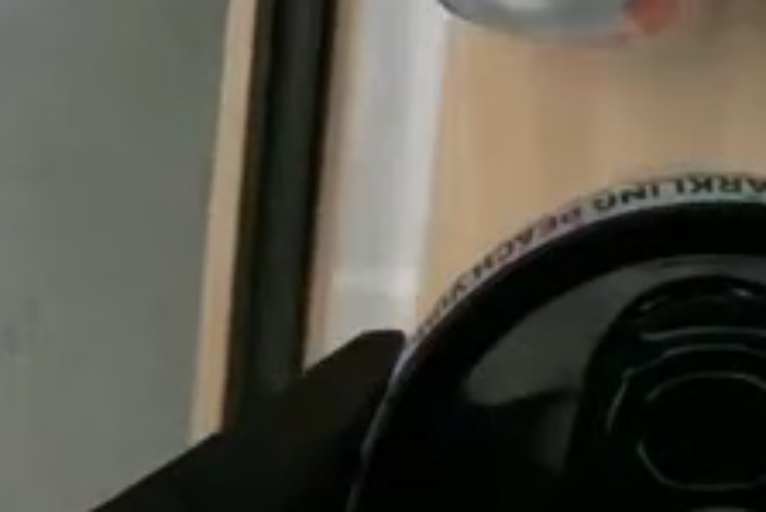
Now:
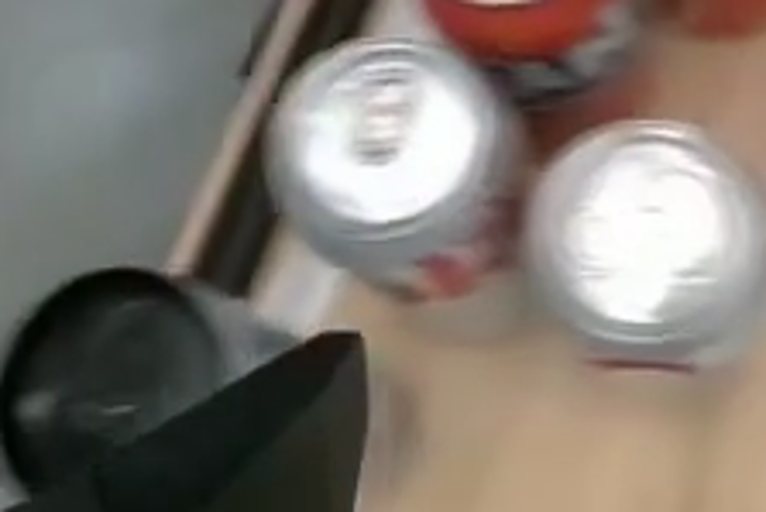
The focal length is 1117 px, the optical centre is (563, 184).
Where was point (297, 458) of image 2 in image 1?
on the gripper
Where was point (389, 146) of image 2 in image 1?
out of view
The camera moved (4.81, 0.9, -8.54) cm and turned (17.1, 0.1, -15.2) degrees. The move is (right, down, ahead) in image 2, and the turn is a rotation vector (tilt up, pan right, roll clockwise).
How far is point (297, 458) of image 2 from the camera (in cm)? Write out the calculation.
In image 1: it moves with the camera, so can't triangulate
Estimated depth ≈ 8.7 cm
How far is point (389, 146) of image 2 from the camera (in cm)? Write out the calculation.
In image 1: out of view, so can't triangulate
Estimated depth ≈ 27.6 cm
